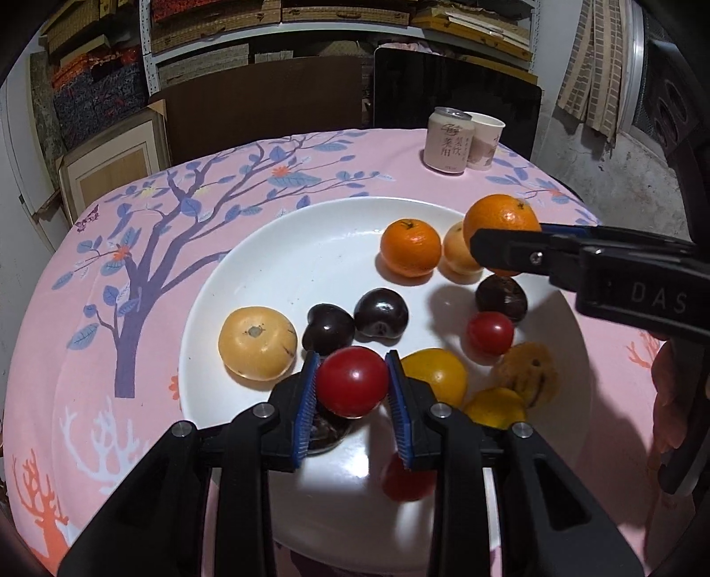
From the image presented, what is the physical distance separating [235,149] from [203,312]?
1.205 ft

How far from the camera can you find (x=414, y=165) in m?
0.353

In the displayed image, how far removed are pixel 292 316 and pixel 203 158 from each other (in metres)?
0.381

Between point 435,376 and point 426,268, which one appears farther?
point 426,268

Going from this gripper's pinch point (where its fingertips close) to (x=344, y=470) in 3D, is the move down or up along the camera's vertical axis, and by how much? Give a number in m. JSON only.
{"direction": "down", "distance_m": 0.056}

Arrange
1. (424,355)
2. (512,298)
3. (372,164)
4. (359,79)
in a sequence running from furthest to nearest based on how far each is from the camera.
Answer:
(359,79) → (372,164) → (512,298) → (424,355)

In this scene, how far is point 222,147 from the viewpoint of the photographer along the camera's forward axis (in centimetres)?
92.7

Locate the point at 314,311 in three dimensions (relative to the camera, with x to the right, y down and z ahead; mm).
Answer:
(-20, 11, 153)

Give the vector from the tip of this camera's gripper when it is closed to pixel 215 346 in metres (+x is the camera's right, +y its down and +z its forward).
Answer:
(-0.078, -0.003, 0.013)

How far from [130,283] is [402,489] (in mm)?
274

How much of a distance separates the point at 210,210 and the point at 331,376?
0.868 feet

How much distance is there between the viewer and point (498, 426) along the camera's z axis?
0.324 ft

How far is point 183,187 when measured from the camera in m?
0.314

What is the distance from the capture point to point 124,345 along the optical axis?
159 mm

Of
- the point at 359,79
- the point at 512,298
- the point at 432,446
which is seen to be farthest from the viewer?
the point at 359,79

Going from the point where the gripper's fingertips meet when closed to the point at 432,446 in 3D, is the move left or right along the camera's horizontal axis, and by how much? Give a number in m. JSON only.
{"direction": "right", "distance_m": 0.024}

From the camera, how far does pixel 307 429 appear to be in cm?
8.4

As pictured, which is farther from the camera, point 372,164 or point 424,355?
point 372,164

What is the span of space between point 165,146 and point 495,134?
3.690 ft

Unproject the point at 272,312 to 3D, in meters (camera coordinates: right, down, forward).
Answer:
(-0.042, 0.011, 0.142)

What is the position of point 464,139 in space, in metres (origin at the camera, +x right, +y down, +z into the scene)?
(0.153, -0.206, 0.303)

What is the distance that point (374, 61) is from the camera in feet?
2.571

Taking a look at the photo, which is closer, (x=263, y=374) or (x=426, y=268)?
(x=263, y=374)

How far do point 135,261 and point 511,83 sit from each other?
62.97 inches

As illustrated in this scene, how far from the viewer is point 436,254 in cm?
18.6

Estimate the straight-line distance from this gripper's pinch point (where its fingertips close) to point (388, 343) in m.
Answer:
0.046

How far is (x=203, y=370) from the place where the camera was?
128 millimetres
